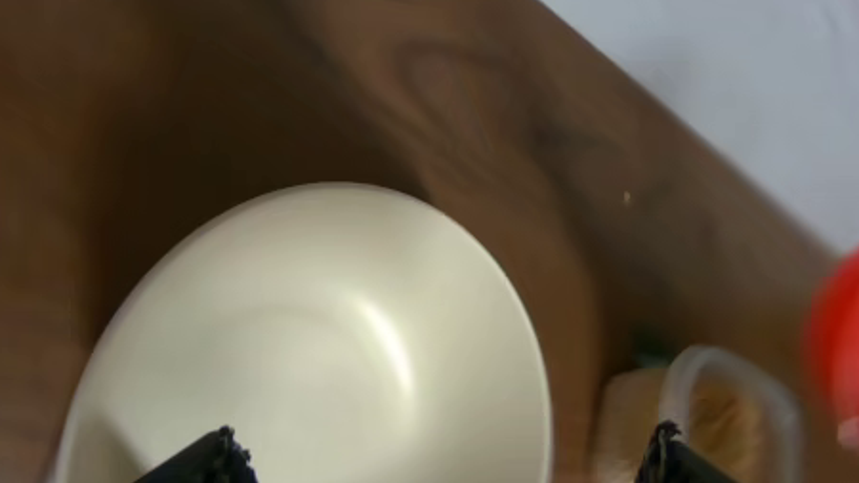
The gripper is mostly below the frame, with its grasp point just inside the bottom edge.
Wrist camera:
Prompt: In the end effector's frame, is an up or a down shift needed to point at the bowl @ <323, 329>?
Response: down

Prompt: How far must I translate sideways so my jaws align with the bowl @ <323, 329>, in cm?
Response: left 5.1 centimetres

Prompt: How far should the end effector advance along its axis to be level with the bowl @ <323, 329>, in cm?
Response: about 14.2 centimetres

